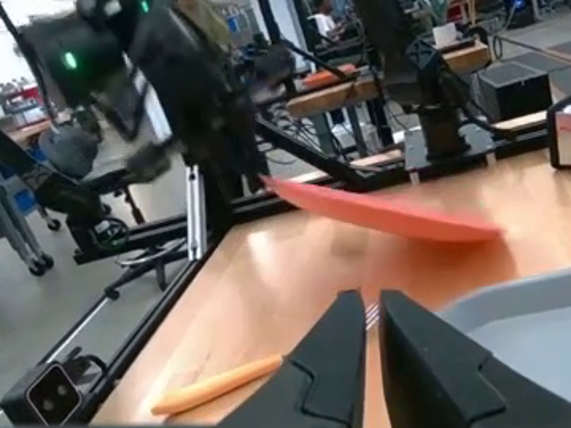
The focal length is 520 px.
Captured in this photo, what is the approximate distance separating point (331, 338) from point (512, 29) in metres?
5.665

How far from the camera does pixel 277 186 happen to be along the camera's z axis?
0.483 meters

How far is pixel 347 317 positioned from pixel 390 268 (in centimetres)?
44.0

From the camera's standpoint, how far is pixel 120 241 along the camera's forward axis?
860 millimetres

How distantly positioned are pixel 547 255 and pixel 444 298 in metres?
0.104

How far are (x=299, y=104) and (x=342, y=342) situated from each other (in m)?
1.870

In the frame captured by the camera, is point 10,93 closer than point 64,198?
No

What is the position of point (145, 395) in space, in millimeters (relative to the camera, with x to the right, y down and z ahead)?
(-120, 157, 452)

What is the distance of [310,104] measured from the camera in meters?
1.896

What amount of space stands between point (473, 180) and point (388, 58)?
0.196m

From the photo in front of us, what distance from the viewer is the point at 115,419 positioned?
43.4 cm

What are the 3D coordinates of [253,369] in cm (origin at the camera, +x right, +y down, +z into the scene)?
(-2.5, 12.7, 42.1)

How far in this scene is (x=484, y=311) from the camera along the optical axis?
0.379 m

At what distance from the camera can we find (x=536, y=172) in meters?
0.621

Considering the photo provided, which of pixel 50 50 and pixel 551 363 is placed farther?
pixel 50 50

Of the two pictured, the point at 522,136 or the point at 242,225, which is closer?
the point at 522,136

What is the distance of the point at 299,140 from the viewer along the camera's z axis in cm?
78.8

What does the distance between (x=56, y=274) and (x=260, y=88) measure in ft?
11.401

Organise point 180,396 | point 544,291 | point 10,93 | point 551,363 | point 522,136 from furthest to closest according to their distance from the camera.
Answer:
1. point 10,93
2. point 522,136
3. point 180,396
4. point 544,291
5. point 551,363

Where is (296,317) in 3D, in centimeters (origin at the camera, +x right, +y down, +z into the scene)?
(1.2, 9.8, 48.9)

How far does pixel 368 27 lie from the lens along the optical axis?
0.661 metres

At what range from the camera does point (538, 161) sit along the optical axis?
2.141ft

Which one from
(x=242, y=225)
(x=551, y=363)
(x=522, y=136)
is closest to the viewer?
(x=551, y=363)
